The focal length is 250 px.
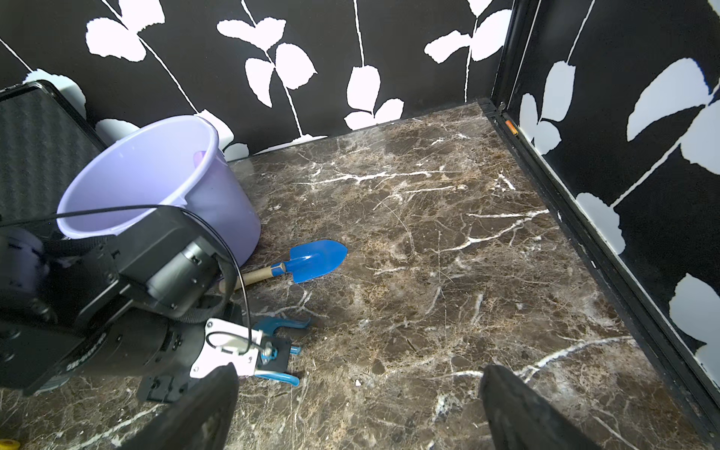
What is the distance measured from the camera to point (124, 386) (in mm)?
366

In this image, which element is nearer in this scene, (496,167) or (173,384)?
(173,384)

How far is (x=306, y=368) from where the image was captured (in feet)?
1.095

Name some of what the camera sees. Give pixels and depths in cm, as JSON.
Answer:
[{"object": "wooden handle", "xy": [257, 277], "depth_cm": 40.3}]

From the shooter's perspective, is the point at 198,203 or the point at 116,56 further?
the point at 116,56

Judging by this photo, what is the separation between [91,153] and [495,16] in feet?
2.726

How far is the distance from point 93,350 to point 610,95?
0.619 metres

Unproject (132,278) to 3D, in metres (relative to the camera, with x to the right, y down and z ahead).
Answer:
(-0.161, 0.032, 0.181)

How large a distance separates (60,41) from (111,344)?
56.8cm

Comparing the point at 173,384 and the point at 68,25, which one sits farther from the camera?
the point at 68,25

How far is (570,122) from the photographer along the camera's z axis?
425 millimetres

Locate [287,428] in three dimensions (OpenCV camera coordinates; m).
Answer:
(-0.083, 0.220, 0.302)

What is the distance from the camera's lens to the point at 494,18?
479 mm

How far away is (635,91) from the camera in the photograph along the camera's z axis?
32.0cm

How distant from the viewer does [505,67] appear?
20.93 inches

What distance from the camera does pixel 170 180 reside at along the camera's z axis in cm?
43.6

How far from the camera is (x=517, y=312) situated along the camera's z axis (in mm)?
322

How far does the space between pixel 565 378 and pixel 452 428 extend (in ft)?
0.445
